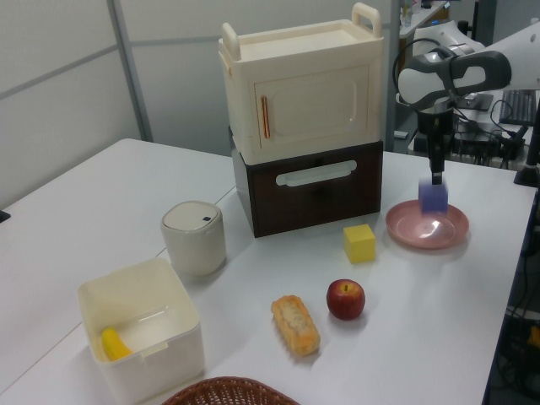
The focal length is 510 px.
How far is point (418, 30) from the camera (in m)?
1.03
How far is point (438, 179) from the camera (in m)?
1.16
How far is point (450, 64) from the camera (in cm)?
86.5
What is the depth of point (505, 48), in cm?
78.1
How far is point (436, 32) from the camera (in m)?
1.00
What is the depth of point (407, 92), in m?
0.97
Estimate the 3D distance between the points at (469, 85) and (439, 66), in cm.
7.2
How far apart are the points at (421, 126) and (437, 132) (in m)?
0.04
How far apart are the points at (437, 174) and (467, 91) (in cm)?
33.3
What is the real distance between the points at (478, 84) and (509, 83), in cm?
4.8
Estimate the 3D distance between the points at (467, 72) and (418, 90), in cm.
11.8
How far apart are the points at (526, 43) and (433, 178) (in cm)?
44.7
